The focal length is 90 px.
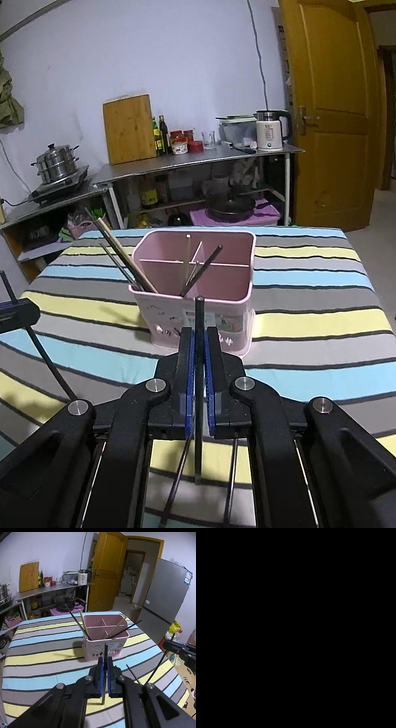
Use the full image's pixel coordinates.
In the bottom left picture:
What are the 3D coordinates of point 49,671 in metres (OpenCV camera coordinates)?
(-0.173, 0.139, 0.266)

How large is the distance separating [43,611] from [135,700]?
5.607ft

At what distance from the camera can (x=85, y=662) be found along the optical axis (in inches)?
12.61

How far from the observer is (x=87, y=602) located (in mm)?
1694

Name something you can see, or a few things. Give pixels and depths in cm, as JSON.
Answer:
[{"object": "striped desk", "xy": [45, 646], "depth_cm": 34.4}, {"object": "pink holder", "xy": [106, 636], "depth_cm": 31.0}, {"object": "black stick", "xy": [106, 651], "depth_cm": 11.2}]

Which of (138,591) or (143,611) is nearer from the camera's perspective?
(143,611)

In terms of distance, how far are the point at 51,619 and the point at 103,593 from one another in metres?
1.533

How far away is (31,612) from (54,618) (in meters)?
1.070

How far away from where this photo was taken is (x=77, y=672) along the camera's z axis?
28.4 cm

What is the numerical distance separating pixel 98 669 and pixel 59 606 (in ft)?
4.875

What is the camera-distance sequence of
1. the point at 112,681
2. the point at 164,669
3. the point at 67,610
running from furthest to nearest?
the point at 67,610, the point at 164,669, the point at 112,681

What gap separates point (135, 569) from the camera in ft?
10.104

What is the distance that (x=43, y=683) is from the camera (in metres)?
0.228

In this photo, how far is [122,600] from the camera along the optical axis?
3204mm

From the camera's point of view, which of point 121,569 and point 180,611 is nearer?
point 180,611

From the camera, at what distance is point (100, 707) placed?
200 millimetres

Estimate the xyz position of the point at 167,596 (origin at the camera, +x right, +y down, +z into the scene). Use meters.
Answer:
(0.852, -0.441, 0.862)

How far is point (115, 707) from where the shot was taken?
0.655ft
